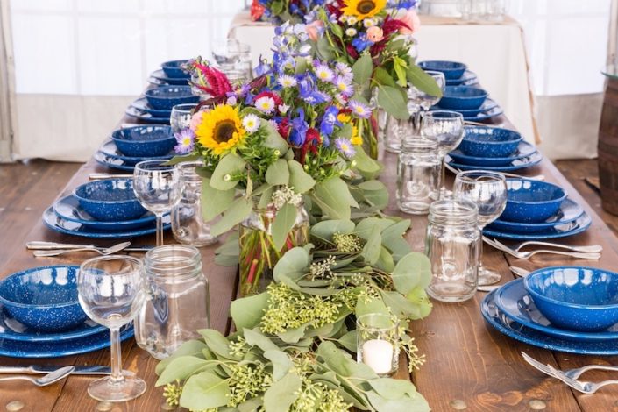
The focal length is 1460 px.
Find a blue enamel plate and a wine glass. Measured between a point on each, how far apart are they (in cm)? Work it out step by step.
Blue enamel plate: at (95, 232), depth ≈ 261.6 cm
Wine glass: at (112, 311), depth ≈ 199.6 cm
Difference in the image plane ≈ 15.0 cm
Depth difference = 261.6 − 199.6 = 62.0 cm
Straight-line distance = √(difference in the image plane² + depth difference²) = √(15.0² + 62.0²) = 63.8 cm
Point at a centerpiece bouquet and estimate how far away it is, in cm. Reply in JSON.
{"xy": [279, 153], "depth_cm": 216.1}
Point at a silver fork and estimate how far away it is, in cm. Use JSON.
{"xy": [538, 251], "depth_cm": 253.3}
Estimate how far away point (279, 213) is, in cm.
221.3
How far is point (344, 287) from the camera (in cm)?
213.8
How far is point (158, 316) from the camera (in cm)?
211.7
